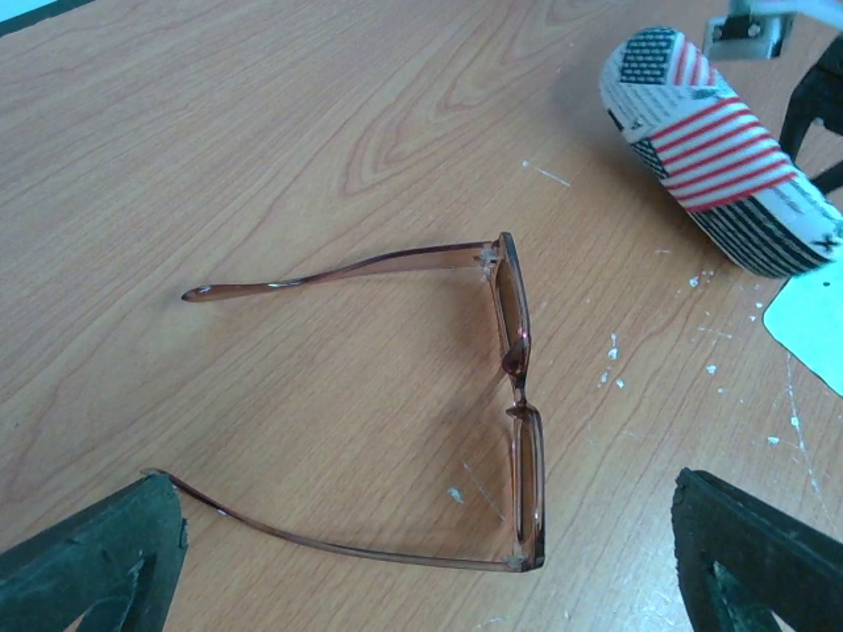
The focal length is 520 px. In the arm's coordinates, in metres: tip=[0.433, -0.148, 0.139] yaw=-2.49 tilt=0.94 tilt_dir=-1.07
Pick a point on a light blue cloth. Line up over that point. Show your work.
Light blue cloth: pixel (804, 319)
Where the gripper would land: (359, 551)
Gap right in the image ≈ 0.265 m
Gap up in the image ≈ 0.133 m
Image right, in the arm's axes = (cos(yaw), sin(yaw)) = (cos(-2.49), sin(-2.49)) = (-0.795, -0.606)
Image up, in the arm's axes = (-sin(yaw), cos(yaw)) = (0.606, -0.795)
Move = gap right × image right + gap up × image up = 0.265 × (-0.795, -0.606) + 0.133 × (0.606, -0.795) = (-0.130, -0.266) m
Target = tip + move = (0.433, -0.148) + (-0.130, -0.266) = (0.303, -0.414) m
Length of the move = √((-0.130)² + (-0.266)²) = 0.296 m
Lined up before the move (within 0.02 m)? 0.296 ≥ 0.02, so no
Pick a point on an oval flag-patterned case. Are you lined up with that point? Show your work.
Oval flag-patterned case: pixel (675, 108)
Where the gripper would land: (359, 551)
Gap right in the image ≈ 0.151 m
Gap up in the image ≈ 0.217 m
Image right, in the arm's axes = (cos(yaw), sin(yaw)) = (cos(-2.49), sin(-2.49)) = (-0.795, -0.606)
Image up, in the arm's axes = (-sin(yaw), cos(yaw)) = (0.606, -0.795)
Move = gap right × image right + gap up × image up = 0.151 × (-0.795, -0.606) + 0.217 × (0.606, -0.795) = (0.011, -0.264) m
Target = tip + move = (0.433, -0.148) + (0.011, -0.264) = (0.444, -0.412) m
Length of the move = √(0.011² + (-0.264)²) = 0.264 m
Lined up (within 0.02 m)? 0.264 ≥ 0.02, so no
